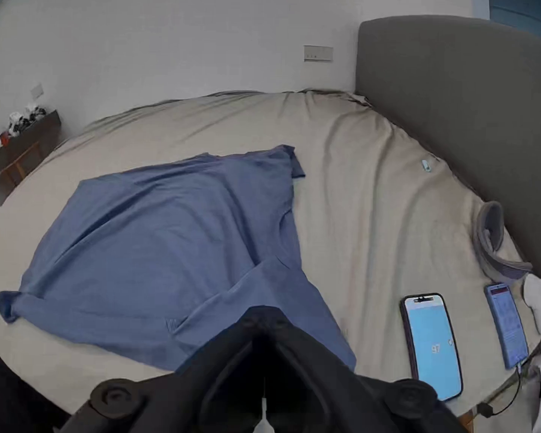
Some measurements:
Determine whether the point at (x=108, y=349) is located at a distance greater than 80mm from the camera. Yes or no? Answer: Yes
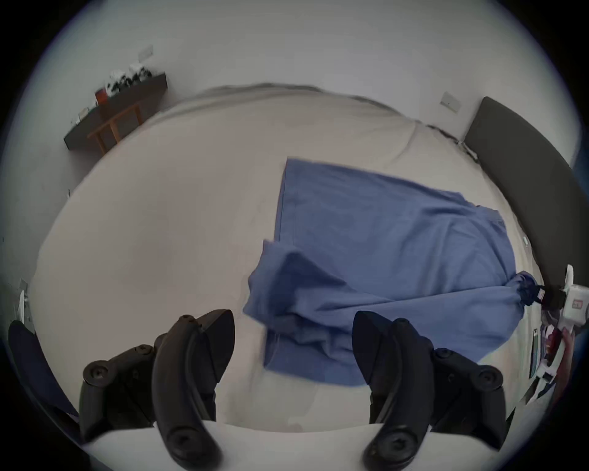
Determine whether the point at (x=276, y=230) is located at a distance greater than 370mm from the camera. Yes or no? Answer: No
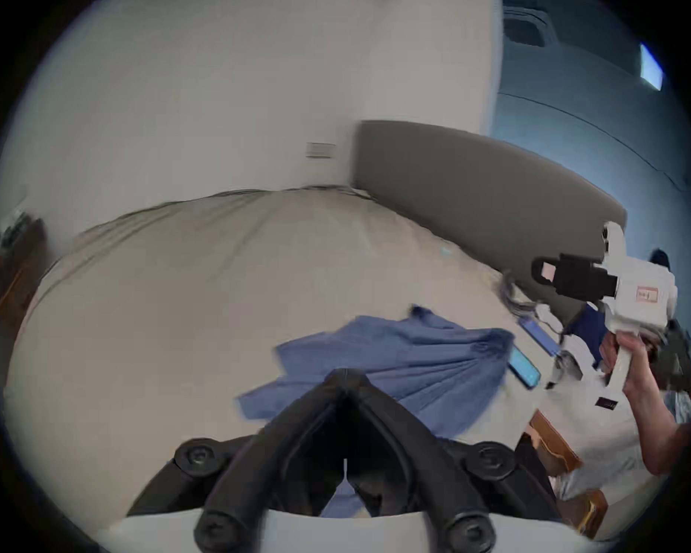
Determine whether the point at (x=501, y=338) is located at a distance greater than 300mm from the camera. Yes or no? Answer: Yes
